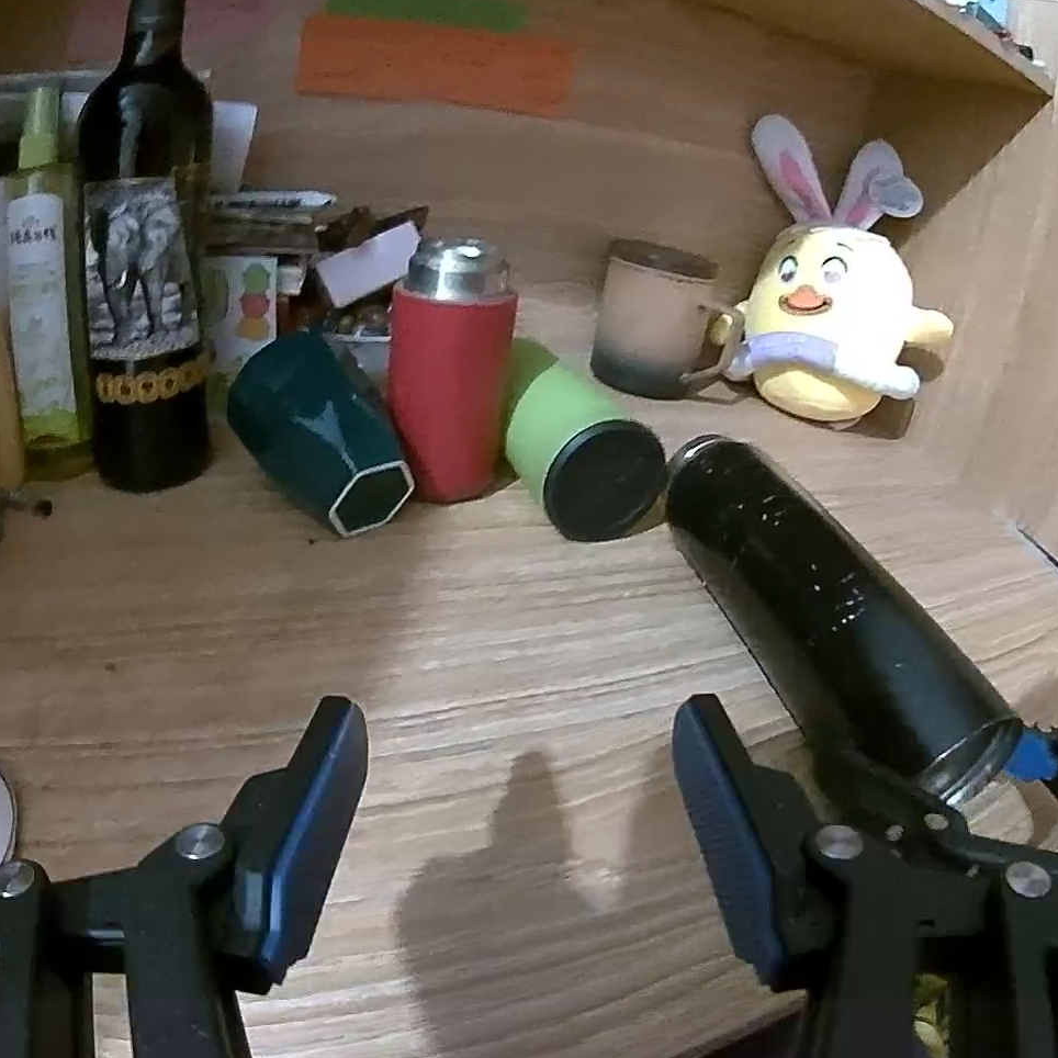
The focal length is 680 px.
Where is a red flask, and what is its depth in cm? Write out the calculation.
Location: (454, 380)
Opposite edges: (387, 363), (506, 376)
Apparent span = sqrt((506 - 387)^2 + (376 - 363)^2) = 120 px
True span: about 5.8 cm
Distance = focal length * true span / apparent span = 680 * 5.8 / 120 = 32.9 cm
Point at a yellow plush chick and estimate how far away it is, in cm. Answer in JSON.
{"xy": [837, 330], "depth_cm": 47.6}
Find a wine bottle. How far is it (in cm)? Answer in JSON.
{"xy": [142, 271], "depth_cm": 25.4}
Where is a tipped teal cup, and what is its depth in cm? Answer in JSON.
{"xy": [316, 429], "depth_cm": 28.9}
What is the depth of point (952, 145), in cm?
43.0
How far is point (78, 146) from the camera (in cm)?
22.0
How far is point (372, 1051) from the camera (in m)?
0.126
